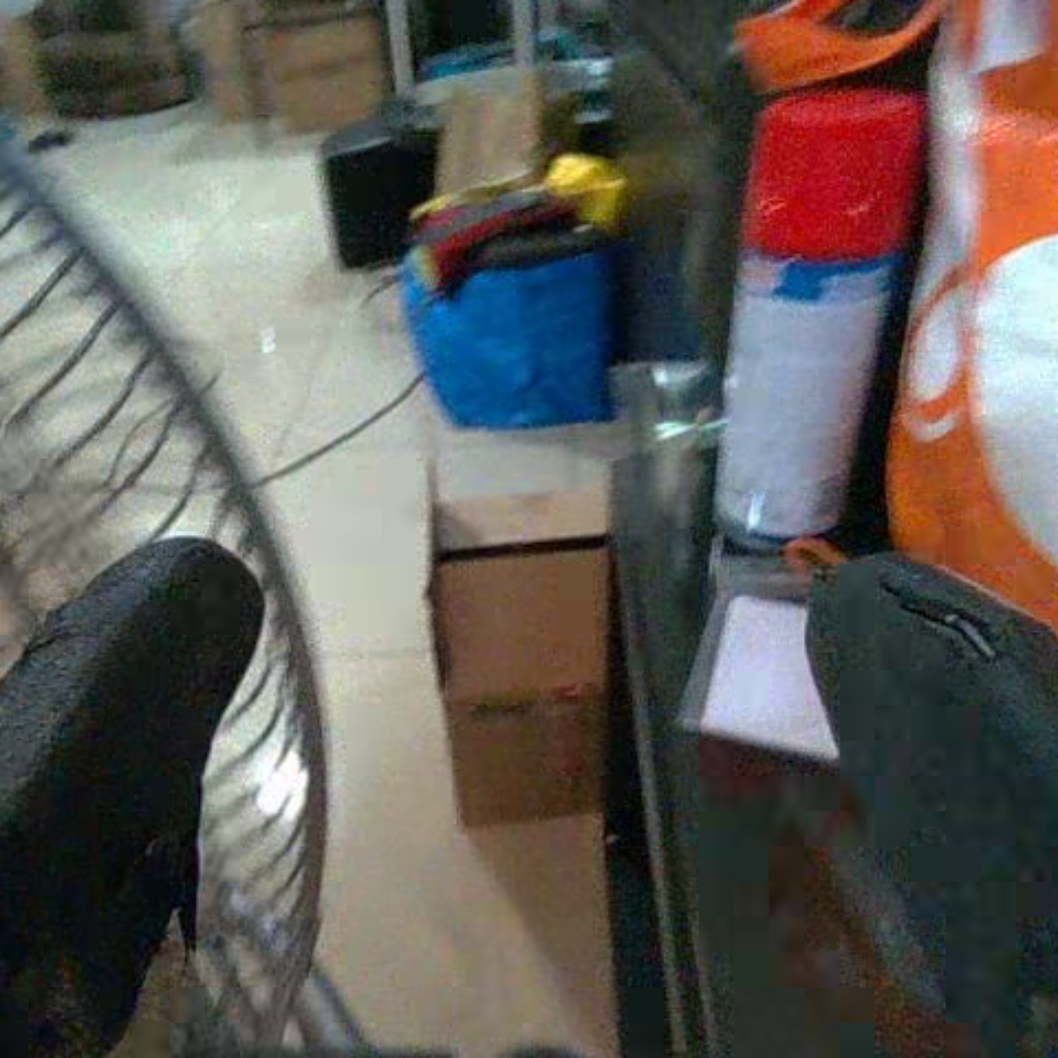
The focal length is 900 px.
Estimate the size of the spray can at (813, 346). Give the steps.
Real size ≈ 18.8 cm
Opposite edges: (789, 539), (845, 91)
Apparent size = √((845 - 789)² + (539 - 91)²) = 451 px
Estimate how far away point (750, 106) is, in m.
0.402
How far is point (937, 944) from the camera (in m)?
0.075
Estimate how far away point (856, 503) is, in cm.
40.8
